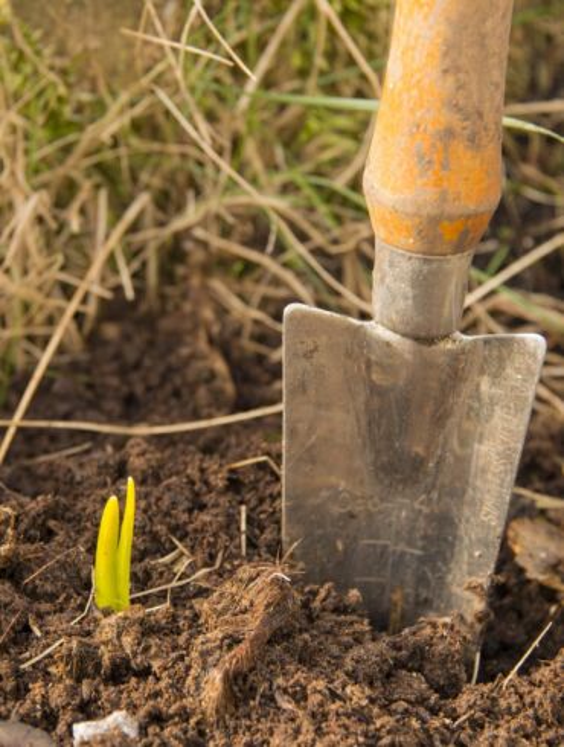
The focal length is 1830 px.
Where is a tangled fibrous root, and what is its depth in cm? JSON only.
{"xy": [250, 618], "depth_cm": 56.3}
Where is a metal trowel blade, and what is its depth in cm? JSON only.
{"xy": [401, 461], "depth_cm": 61.0}
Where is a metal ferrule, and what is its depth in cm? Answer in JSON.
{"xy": [418, 291], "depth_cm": 57.4}
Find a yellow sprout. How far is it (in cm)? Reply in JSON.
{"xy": [115, 554], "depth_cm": 55.8}
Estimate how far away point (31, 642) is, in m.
0.57
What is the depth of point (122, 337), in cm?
73.8
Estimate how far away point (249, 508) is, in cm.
63.3
